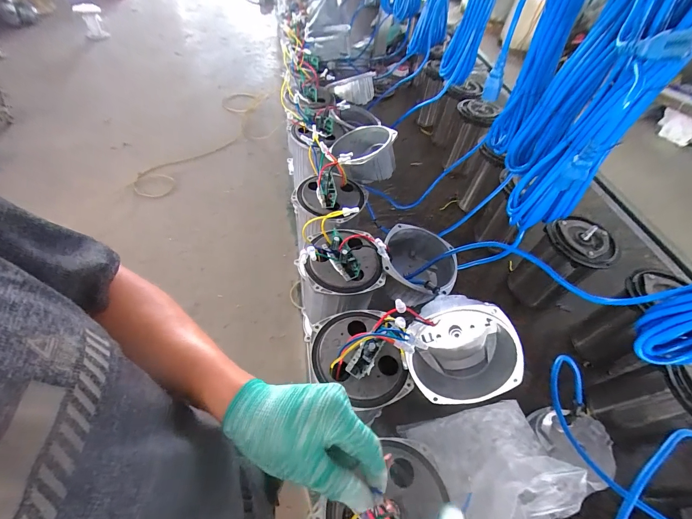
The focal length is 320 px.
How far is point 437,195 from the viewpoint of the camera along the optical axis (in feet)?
3.412

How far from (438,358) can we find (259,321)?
1347mm

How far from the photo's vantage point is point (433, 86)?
118.9 cm

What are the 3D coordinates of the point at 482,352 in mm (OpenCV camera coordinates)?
(196, 134, 454)

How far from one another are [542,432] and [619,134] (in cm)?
48.0

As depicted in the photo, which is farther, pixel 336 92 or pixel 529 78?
pixel 336 92

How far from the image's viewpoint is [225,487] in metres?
0.295

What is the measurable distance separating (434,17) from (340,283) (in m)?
0.814

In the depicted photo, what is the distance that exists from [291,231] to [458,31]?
4.948ft

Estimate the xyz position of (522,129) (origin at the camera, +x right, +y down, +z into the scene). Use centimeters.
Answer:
(32.0, -23.7, 57.7)

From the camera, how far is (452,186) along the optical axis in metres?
1.032

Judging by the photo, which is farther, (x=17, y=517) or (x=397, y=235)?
(x=397, y=235)

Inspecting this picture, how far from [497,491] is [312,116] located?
78.9 cm

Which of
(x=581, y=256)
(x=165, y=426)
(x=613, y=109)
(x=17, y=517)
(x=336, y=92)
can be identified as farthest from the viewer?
(x=336, y=92)

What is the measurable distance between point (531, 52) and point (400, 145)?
0.901 meters

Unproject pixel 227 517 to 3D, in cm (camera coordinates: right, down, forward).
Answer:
(-10.5, 23.0, 28.2)

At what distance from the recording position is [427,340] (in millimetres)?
464

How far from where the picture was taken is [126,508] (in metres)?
0.191

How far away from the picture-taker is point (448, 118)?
116.7 centimetres

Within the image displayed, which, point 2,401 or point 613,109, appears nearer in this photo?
point 2,401

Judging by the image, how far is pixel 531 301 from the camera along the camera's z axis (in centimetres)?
77.7

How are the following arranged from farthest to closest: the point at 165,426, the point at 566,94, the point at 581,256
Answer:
the point at 581,256 → the point at 566,94 → the point at 165,426

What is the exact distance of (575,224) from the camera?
67.5 cm
